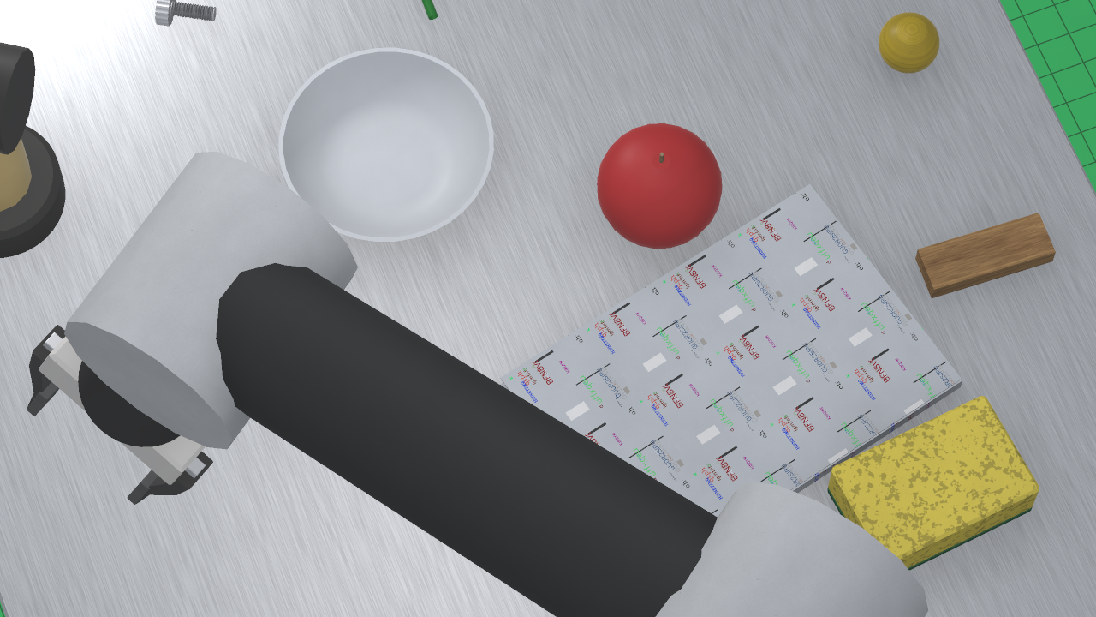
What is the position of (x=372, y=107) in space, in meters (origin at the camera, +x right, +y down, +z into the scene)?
(-0.114, -0.131, 2.246)

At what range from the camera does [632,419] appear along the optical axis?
2.155 metres

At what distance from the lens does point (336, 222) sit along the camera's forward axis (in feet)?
7.200

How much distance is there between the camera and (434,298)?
86.61 inches

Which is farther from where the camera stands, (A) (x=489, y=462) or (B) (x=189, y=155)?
(B) (x=189, y=155)

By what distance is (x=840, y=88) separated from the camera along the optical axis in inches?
88.94

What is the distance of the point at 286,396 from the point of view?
67.87 inches

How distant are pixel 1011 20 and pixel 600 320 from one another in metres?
1.149

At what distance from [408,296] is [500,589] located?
0.205m

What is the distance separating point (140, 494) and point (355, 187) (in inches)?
12.00

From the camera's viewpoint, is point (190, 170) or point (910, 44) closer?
point (190, 170)

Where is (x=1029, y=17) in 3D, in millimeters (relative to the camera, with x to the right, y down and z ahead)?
(450, -272, 3223)

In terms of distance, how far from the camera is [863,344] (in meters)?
2.175

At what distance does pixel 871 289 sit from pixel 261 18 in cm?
44.2

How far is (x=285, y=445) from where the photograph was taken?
216.0 centimetres

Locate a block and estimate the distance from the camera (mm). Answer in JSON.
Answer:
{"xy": [985, 255], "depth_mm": 2196}

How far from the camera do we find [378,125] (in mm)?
2243

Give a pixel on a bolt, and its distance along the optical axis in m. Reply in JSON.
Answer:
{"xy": [182, 10], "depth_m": 2.263}

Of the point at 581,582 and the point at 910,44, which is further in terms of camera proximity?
the point at 910,44
